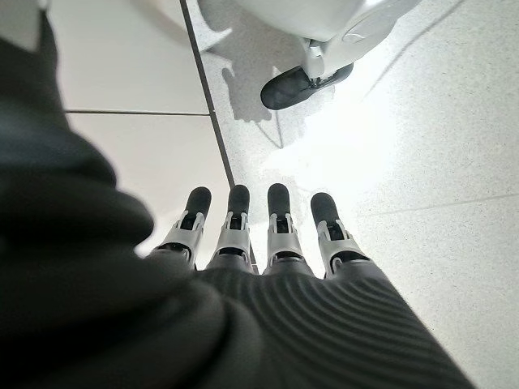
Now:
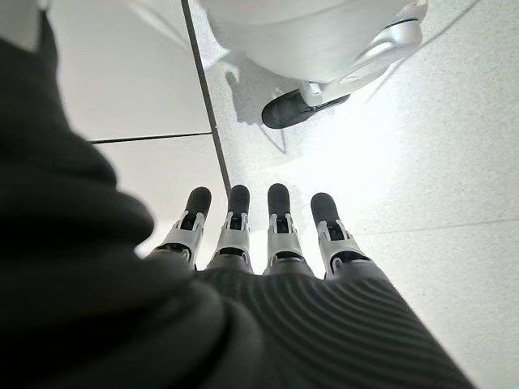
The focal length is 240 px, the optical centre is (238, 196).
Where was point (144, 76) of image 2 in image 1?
[138, 52]
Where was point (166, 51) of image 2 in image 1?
[160, 28]
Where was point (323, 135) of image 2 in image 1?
[324, 114]
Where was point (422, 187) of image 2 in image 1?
[428, 164]
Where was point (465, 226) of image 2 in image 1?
[472, 202]
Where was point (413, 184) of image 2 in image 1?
[419, 161]
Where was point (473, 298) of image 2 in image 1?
[482, 275]
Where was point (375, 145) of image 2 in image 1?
[378, 122]
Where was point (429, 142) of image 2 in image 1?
[434, 116]
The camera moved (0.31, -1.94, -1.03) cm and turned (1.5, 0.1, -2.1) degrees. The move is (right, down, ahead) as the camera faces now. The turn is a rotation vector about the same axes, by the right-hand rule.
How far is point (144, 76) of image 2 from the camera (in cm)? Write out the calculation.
Same point in image 1: (138, 52)
Lens distortion: small
Corrected for the turn = (138, 52) rotated by (-1.5, -0.1, 2.1) degrees = (144, 57)
Disparity in y = 57 - 76 = -19 px
Pixels from centre = 57 - 196 = -139 px
Depth = (focal length * move down - pixels from centre * move ahead) / disparity = (240 * (-1.94) - (-139) * (-1.03)) / (-19) = (-465.6 - 143.17) / (-19) = -608.77 / (-19) = 32.0 cm
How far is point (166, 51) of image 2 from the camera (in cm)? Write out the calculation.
Same point in image 1: (160, 28)
Lens distortion: small
Corrected for the turn = (160, 28) rotated by (-1.5, -0.1, 2.1) degrees = (167, 34)
Disparity in y = 34 - 51 = -17 px
Pixels from centre = 34 - 196 = -162 px
Depth = (focal length * move down - pixels from centre * move ahead) / disparity = (240 * (-1.94) - (-162) * (-1.03)) / (-17) = (-465.6 - 166.86) / (-17) = -632.46 / (-17) = 37.2 cm
